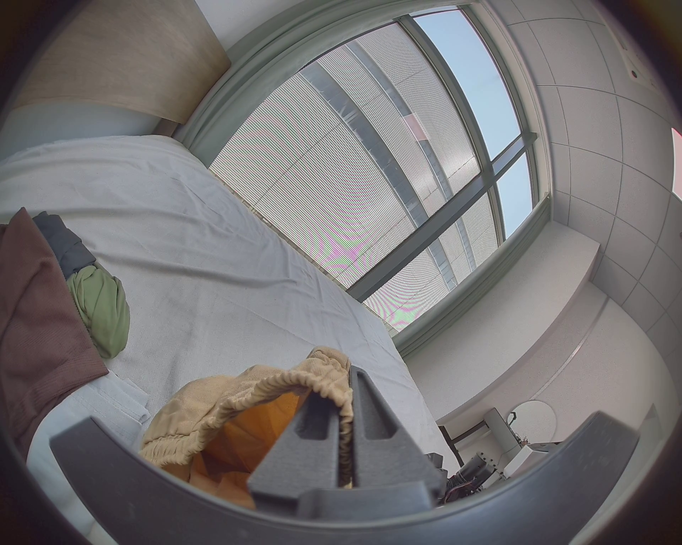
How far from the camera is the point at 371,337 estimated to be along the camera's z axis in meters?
1.05

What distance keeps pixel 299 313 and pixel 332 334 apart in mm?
168

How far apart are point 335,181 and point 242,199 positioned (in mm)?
581

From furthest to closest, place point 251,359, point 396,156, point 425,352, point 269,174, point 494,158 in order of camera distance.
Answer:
point 425,352 → point 494,158 → point 396,156 → point 269,174 → point 251,359

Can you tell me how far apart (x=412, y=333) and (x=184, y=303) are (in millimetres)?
1841

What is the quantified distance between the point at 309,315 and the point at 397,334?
1401 mm

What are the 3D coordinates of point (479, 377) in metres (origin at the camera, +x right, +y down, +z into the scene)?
(1.327, 0.994, 1.338)

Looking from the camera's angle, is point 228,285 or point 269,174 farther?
point 269,174

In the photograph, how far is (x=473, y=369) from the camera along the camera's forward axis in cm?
141.7

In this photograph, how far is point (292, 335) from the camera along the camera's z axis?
49.7 centimetres

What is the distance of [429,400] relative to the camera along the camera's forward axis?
4.948 feet

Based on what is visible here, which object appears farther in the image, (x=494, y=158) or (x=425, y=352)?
(x=425, y=352)

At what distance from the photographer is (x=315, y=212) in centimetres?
116.4

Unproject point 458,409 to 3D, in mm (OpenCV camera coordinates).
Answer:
(1189, 1369, 1375)

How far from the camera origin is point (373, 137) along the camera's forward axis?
100.5 centimetres

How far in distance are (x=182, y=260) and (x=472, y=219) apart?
1.95m

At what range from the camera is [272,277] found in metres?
0.64

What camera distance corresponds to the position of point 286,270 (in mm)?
770

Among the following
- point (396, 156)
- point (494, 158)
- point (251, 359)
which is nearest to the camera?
point (251, 359)

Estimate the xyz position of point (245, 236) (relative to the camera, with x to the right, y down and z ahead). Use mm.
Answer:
(-372, -142, 665)

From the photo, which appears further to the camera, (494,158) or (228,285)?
(494,158)

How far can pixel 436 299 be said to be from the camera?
1773mm

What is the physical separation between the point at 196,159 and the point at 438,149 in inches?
61.86
